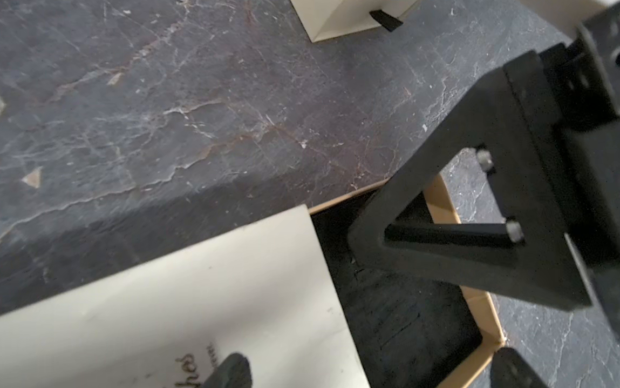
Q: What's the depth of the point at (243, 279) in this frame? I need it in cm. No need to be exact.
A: 12
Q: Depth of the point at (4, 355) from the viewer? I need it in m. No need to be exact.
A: 0.09
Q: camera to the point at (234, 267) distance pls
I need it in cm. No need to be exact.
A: 12
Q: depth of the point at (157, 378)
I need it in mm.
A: 104
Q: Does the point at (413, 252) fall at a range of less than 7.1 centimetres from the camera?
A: No.
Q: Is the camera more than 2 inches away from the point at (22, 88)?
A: Yes.
